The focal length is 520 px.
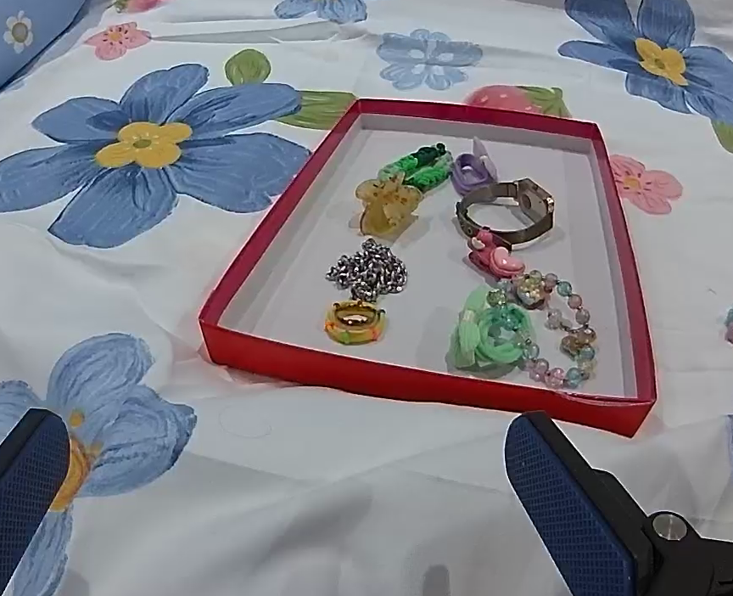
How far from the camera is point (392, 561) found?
5.71 inches

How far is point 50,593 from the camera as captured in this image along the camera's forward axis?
130mm

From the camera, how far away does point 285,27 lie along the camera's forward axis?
0.527 meters

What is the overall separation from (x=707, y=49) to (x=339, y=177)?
0.577 metres

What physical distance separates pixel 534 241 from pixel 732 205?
20.9cm

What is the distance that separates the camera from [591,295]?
11.15 inches

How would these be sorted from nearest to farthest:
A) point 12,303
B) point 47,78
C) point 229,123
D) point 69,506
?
point 69,506
point 12,303
point 229,123
point 47,78

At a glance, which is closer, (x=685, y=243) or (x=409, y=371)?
(x=409, y=371)

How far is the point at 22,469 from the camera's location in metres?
0.077

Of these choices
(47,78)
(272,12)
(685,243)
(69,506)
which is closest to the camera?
(69,506)

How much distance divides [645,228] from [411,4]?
0.388m

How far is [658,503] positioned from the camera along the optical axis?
0.159m

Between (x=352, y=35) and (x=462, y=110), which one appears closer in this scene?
(x=462, y=110)

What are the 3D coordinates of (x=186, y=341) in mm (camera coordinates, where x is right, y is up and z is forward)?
(-89, -22, 249)

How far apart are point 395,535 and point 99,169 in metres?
0.355

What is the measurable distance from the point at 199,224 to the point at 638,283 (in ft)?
0.861

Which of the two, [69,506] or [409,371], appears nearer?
[69,506]

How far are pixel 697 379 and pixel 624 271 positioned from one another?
0.075 meters

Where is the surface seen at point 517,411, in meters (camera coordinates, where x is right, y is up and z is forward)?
(0.063, -0.047, 0.207)

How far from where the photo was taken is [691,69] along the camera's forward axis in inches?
20.96

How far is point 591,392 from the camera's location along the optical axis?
0.761 feet

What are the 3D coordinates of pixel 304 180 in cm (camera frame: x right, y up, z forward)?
(-4.1, 8.0, 34.7)

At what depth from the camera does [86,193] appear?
0.347 meters
